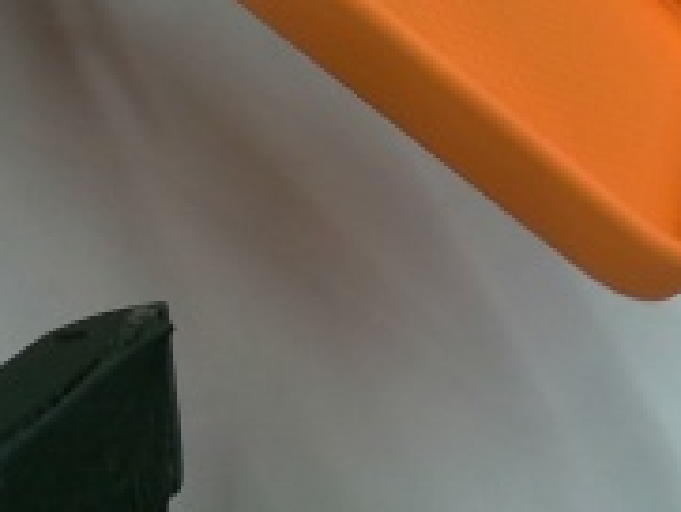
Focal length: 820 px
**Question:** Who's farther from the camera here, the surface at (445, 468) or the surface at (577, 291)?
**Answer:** The surface at (577, 291).

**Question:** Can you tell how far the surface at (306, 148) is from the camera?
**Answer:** 18.0 cm.

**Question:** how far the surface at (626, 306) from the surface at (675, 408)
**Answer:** 2.7 cm.

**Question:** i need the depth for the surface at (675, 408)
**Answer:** 17.9 cm.

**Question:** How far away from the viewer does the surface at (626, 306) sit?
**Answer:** 19.0 cm.

